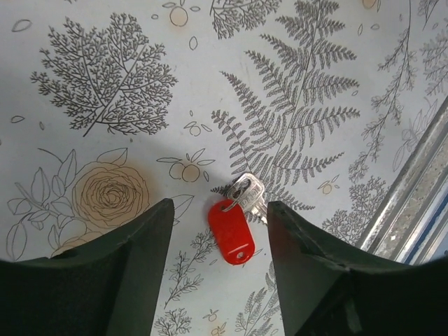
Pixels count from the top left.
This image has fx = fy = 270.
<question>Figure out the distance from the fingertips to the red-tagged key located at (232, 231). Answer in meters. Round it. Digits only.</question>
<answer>0.03</answer>
